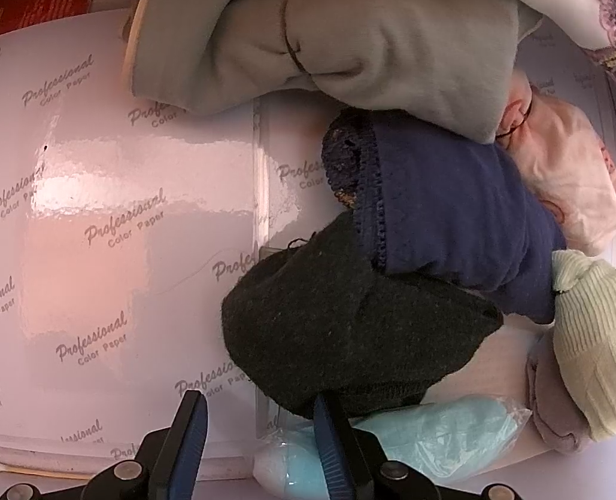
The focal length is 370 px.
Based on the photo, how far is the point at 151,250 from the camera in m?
0.13

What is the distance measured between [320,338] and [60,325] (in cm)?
9.9

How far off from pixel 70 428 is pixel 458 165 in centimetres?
18.1

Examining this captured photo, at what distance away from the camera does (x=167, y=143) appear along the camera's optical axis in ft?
0.42

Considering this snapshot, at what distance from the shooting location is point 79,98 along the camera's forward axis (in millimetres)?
116

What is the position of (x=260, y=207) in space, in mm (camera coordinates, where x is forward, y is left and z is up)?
(138, 18, 16)

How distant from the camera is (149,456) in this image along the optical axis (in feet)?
0.21

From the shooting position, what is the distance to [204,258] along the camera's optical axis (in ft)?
0.43

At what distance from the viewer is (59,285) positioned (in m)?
0.12

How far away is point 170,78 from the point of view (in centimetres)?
9.9

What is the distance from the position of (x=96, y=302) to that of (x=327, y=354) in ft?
0.28

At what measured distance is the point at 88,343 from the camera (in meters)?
0.12

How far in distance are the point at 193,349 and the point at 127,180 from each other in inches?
2.72

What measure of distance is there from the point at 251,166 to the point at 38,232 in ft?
0.29

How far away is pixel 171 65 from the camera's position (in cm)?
9.5

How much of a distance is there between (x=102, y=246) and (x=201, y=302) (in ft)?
0.14

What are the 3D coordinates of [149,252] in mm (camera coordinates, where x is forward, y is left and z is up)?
(127, 58, 0)

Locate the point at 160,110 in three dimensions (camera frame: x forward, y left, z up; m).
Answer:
(0.126, 0.054, 0.055)
